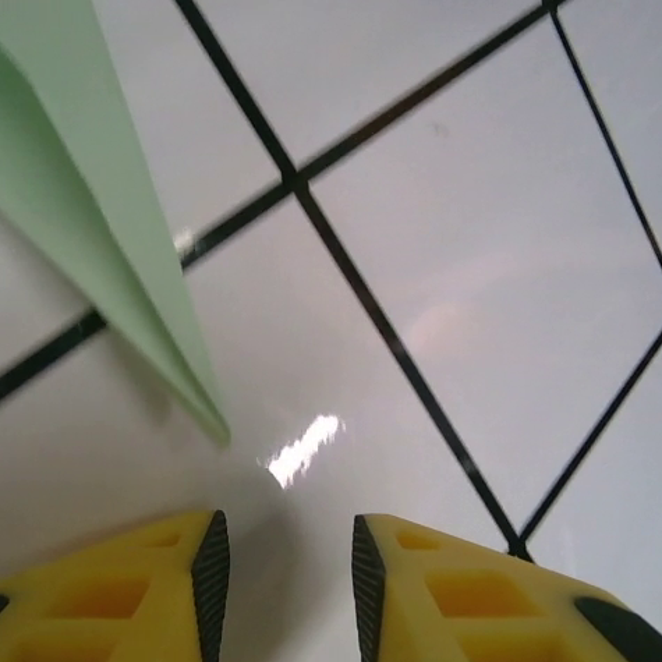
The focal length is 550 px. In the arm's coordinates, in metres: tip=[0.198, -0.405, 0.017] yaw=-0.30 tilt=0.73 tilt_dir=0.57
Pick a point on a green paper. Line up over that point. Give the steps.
Green paper: at (7, 84)
Spot straight below the gripper: (266, 527)
Gap right in the image ≈ -0.045 m
Gap up in the image ≈ 0.072 m
Image right, in the arm's axes = (cos(yaw), sin(yaw)) = (cos(-0.30), sin(-0.30)) = (0.955, -0.296)
Image up, in the arm's axes = (-sin(yaw), cos(yaw)) = (0.296, 0.955)
Move = gap right × image right + gap up × image up = -0.045 × (0.955, -0.296) + 0.072 × (0.296, 0.955) = (-0.022, 0.082) m
New position = tip + move = (0.198, -0.405) + (-0.022, 0.082) = (0.176, -0.323) m
Length of the move = √((-0.022)² + 0.082²) = 0.085 m
Lined up to begin with (within 0.02 m)? 0.085 ≥ 0.02, so no
